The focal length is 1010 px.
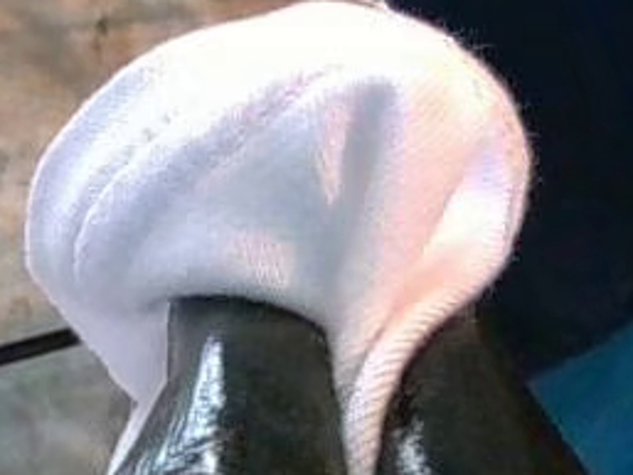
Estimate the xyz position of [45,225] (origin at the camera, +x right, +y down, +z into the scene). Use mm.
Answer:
(-25, -1, 92)

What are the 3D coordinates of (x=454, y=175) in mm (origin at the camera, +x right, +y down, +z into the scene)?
(10, -5, 76)

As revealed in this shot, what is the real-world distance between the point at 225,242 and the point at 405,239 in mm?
13

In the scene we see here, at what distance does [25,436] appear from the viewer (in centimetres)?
80.5

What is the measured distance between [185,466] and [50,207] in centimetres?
3.7

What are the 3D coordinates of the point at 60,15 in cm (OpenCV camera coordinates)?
(-29.5, -25.5, 112.7)

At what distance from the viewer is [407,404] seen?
0.068 m

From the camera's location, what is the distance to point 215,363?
6.9cm

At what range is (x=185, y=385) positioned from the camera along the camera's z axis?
0.069 m

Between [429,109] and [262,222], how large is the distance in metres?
0.015

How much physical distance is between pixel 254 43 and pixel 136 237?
18mm

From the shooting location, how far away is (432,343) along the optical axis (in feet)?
0.236

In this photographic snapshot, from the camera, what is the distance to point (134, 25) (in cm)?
115.2

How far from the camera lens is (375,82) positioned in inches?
2.82

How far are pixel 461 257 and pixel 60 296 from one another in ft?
0.131

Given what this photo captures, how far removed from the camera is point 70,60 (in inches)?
42.86

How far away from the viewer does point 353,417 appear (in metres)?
0.069
